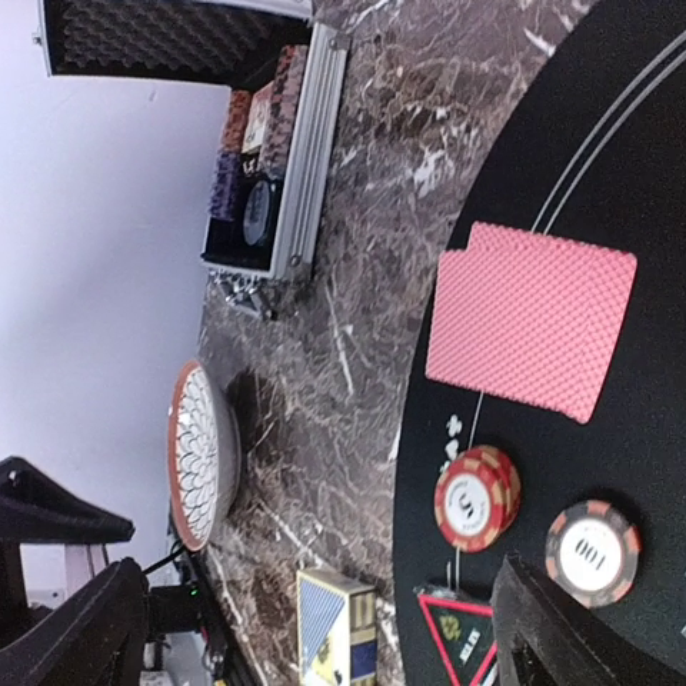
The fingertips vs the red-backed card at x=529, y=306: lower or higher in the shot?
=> lower
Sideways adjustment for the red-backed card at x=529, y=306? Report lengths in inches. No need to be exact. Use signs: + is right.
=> +3
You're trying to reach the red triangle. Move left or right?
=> right
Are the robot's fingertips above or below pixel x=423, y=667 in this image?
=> above
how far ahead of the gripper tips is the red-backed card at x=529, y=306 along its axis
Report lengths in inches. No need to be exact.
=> 5
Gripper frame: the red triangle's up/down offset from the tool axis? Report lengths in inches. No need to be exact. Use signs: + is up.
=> -4
